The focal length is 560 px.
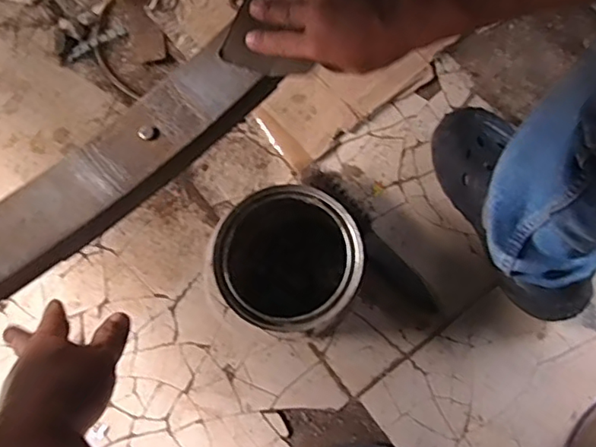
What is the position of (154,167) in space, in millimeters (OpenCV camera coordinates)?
(-125, -49, 496)

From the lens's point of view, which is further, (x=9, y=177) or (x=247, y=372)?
(x=9, y=177)

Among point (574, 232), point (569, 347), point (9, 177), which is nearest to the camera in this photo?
point (574, 232)

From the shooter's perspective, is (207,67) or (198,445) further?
(198,445)

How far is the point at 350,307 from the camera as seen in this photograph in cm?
69.7

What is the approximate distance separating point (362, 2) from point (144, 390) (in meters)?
0.522

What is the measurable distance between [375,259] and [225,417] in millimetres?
265

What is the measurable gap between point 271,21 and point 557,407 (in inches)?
20.95

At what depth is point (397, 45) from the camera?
1.392ft

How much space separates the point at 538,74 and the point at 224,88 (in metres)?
0.493

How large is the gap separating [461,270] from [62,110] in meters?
0.580

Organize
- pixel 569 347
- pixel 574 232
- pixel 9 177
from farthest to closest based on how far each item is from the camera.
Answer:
pixel 9 177
pixel 569 347
pixel 574 232

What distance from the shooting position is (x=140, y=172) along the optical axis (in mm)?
494

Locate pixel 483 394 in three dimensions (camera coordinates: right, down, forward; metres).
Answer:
(0.219, 0.202, 0.659)

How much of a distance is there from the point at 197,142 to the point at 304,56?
0.404 feet

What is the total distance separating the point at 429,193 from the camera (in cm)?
73.4

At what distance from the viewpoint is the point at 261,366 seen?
69.6cm

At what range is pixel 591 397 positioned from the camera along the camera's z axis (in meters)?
0.648

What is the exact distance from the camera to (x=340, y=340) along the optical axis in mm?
693

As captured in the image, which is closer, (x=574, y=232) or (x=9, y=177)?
(x=574, y=232)

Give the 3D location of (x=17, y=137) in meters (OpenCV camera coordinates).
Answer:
(-0.386, -0.119, 0.784)

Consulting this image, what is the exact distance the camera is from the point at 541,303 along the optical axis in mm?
642

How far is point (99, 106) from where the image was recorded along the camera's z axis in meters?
0.785
